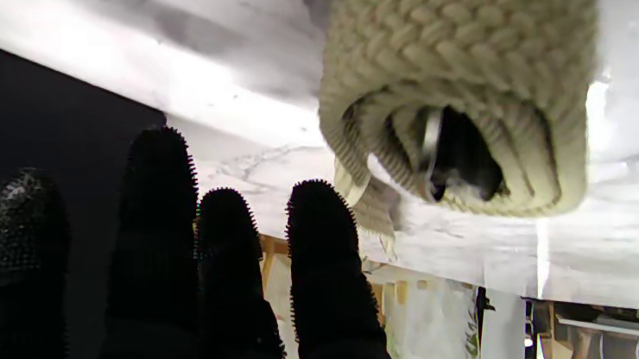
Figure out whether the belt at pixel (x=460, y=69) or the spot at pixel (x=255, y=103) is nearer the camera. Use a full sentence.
Out of the spot at pixel (x=255, y=103) and the belt at pixel (x=460, y=69), closest to the camera is the belt at pixel (x=460, y=69).
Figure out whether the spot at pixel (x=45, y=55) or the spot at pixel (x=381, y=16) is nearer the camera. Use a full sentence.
Out of the spot at pixel (x=381, y=16) and the spot at pixel (x=45, y=55), closest to the camera is the spot at pixel (x=381, y=16).
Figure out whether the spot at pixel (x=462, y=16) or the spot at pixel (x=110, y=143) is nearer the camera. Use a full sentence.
Out of the spot at pixel (x=110, y=143) and the spot at pixel (x=462, y=16), closest to the camera is the spot at pixel (x=462, y=16).
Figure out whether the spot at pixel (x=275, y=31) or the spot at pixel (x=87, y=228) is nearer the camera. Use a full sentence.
Out of the spot at pixel (x=87, y=228) and the spot at pixel (x=275, y=31), closest to the camera is the spot at pixel (x=275, y=31).
